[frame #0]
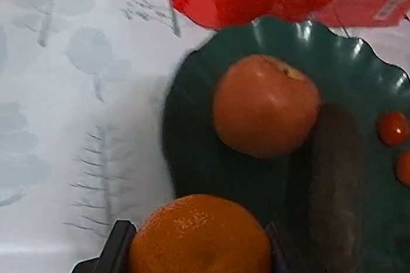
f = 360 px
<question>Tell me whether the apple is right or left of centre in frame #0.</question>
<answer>right</answer>
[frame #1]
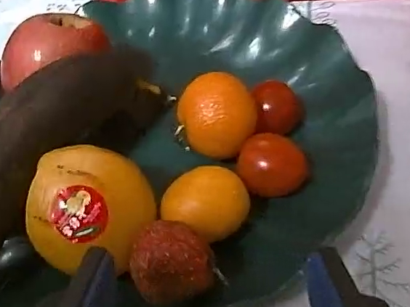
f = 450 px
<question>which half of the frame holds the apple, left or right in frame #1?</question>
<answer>left</answer>
